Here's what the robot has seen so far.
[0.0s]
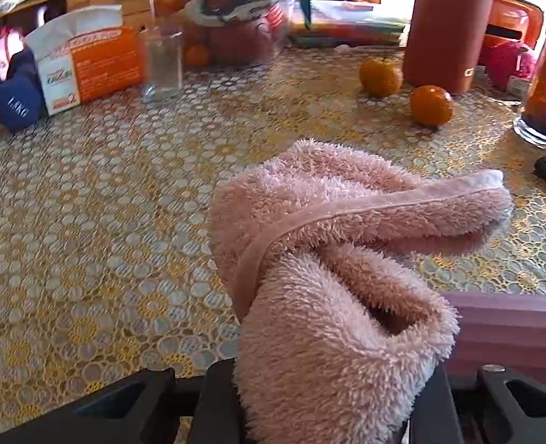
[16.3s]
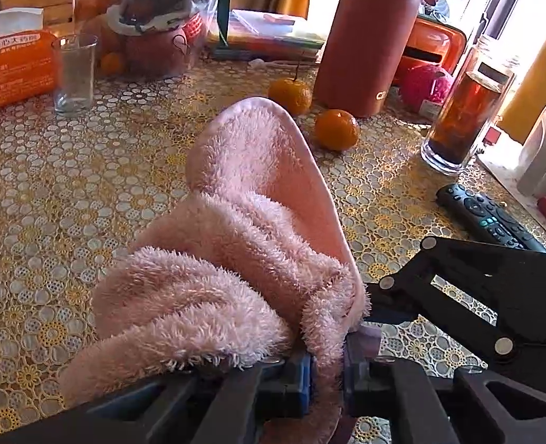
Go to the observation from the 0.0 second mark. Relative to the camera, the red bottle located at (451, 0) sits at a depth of 0.388 m.
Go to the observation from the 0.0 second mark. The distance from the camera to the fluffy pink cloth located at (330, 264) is 0.096 m.
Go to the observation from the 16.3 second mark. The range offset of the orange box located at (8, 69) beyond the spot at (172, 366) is 0.258 m.
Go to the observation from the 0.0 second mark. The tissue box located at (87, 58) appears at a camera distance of 0.391 m.
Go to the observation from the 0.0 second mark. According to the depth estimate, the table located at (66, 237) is 0.270 m from the camera.
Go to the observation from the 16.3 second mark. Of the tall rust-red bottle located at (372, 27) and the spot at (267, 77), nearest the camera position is the tall rust-red bottle located at (372, 27).
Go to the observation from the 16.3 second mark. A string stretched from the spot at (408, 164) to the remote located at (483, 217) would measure 0.117 m.
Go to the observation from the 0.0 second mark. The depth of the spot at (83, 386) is 0.190 m.
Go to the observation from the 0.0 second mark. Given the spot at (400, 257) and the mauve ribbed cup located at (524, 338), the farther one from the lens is the mauve ribbed cup located at (524, 338).
